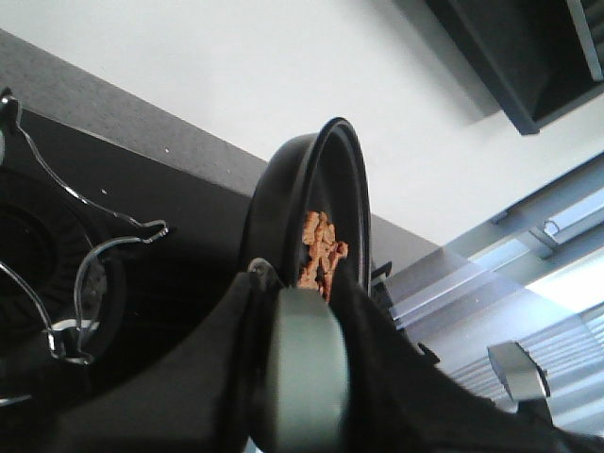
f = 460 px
Quick one: depth of pixel [252, 144]?
0.683 meters

What's the straight distance from pixel [559, 57] over to pixel [313, 54]?
0.340 meters

Between pixel [313, 54] and pixel [50, 209], which is further from where the shot was taken?
pixel [313, 54]

Guess how far pixel [229, 196] is from the lens.
0.585 meters

